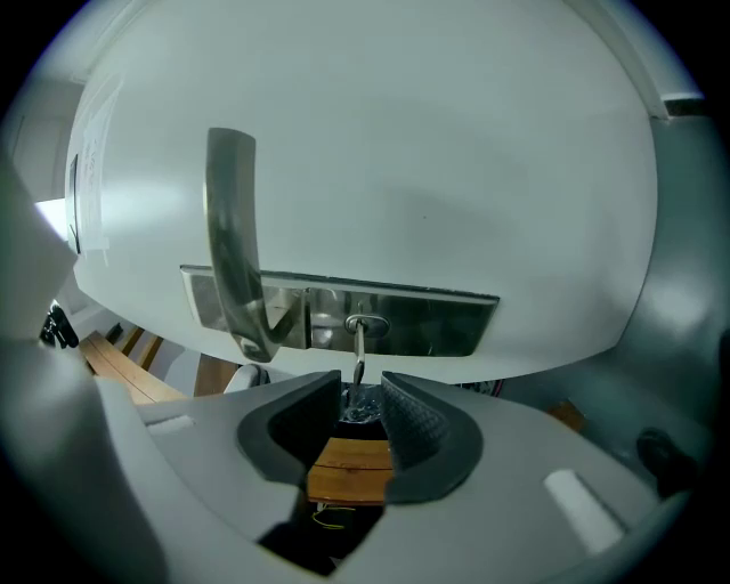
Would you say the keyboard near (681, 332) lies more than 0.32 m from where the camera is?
I can't tell, because I don't see any keyboard.
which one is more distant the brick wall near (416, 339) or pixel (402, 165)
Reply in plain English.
I can't see the brick wall here.
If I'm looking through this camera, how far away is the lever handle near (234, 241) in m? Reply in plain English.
0.069 m or so.
